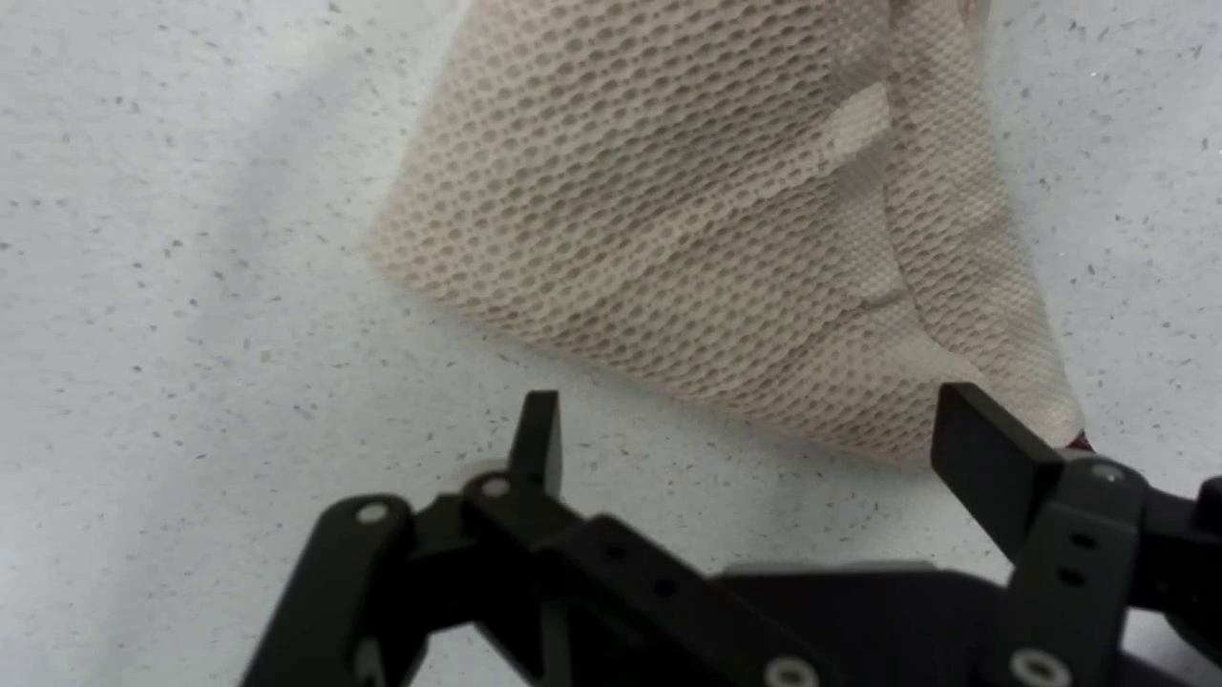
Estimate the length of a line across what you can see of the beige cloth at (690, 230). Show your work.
Actual size ~ 19.5 cm
Opposite edges: (373, 230), (1009, 230)
Size in pixels = 1009 - 373 = 636 px
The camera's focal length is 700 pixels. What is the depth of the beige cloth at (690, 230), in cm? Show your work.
Depth = focal length * actual size / size in pixels = 700 * 19.5 / 636 = 21.5 cm
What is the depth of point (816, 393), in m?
0.211
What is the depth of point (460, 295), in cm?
19.4
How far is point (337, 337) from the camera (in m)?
0.234
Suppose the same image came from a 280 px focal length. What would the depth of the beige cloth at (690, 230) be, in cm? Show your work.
Depth = focal length * actual size / size in pixels = 280 * 19.5 / 636 = 8.6 cm
